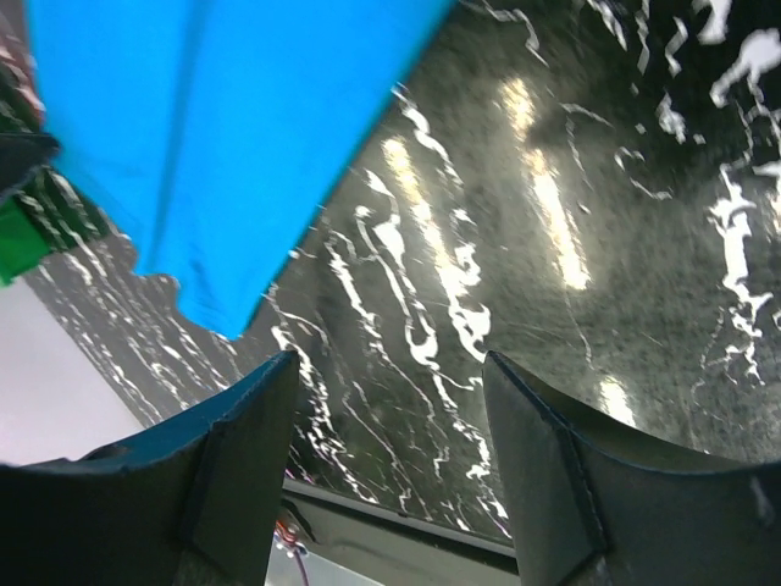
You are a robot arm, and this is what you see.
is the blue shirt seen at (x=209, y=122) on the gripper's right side Nope
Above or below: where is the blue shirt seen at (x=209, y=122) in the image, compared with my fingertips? Above
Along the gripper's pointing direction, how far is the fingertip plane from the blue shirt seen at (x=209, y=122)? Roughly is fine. 16 centimetres
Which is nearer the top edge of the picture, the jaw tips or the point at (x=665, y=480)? The jaw tips
